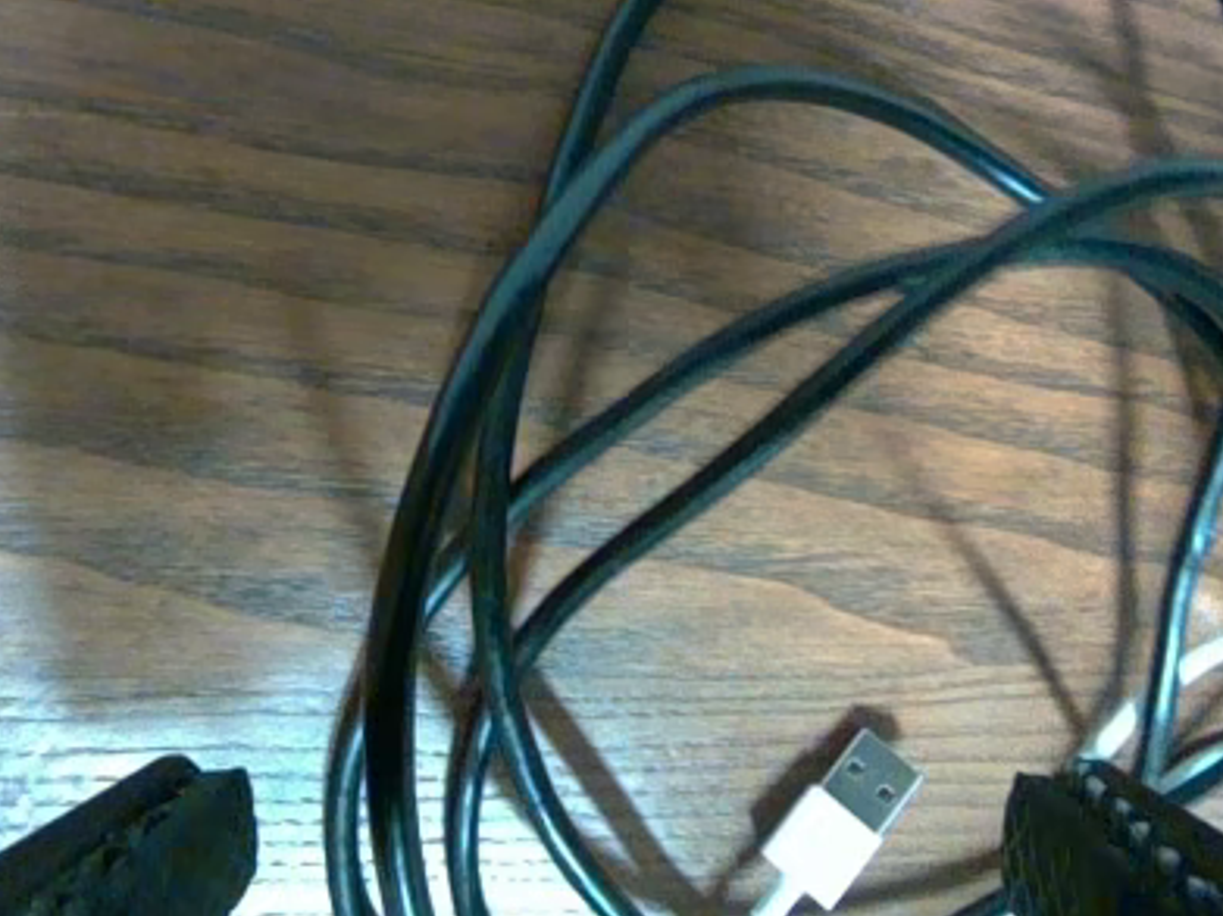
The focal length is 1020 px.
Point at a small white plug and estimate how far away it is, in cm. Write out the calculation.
Location: (827, 836)
Edges: (771, 834), (843, 889)
Apparent size = sqrt((843 - 771)^2 + (889 - 834)^2) = 91 px
Physical size: about 1.4 cm
Depth = focal length * physical size / apparent size = 1020 * 1.4 / 91 = 15.7 cm
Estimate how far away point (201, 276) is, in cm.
12.9
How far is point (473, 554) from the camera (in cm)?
14.0
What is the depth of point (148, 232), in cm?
12.7
